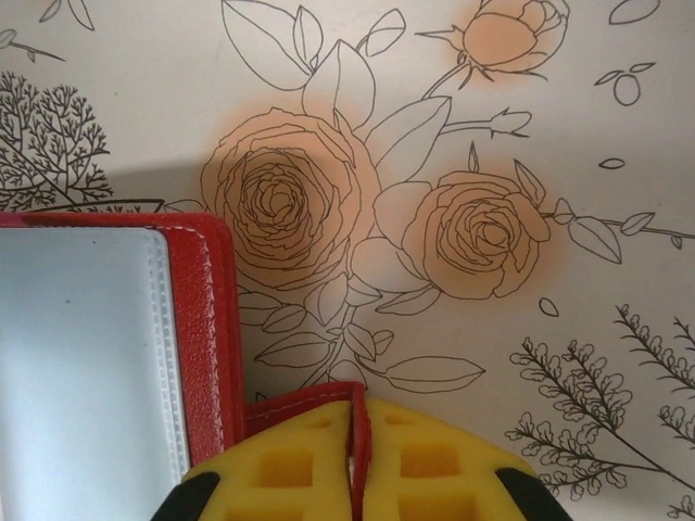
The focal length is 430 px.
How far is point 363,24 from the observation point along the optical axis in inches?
3.35

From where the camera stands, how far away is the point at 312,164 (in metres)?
0.090

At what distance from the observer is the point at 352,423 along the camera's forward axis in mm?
79

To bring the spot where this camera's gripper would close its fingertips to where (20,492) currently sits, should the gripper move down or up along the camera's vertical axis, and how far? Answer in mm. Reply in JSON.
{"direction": "down", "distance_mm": 20}

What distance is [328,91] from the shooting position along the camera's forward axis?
0.088 metres

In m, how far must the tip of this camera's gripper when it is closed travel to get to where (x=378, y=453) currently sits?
0.025

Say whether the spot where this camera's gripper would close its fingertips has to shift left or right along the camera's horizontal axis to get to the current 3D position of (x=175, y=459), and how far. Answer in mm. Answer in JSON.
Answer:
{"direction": "left", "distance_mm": 36}

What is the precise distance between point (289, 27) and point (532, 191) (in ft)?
0.197

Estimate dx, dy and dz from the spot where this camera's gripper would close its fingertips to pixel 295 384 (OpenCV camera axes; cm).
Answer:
(-1.4, -0.7, 0.3)

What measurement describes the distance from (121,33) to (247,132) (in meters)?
0.038

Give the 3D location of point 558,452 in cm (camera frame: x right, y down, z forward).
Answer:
(4.3, 4.0, 8.8)

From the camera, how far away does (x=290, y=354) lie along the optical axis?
96 millimetres

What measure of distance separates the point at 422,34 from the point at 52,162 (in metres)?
0.091

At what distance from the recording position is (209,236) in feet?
0.239

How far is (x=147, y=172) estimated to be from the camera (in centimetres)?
9.7

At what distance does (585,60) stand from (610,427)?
7.2 centimetres

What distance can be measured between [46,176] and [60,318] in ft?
0.139

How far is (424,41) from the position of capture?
83mm

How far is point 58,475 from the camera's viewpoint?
0.308 ft

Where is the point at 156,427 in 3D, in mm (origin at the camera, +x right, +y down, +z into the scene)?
(-38, 33, 83)

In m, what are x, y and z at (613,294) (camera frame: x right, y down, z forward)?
(0.051, 0.007, 0.082)

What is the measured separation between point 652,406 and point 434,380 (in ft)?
0.140
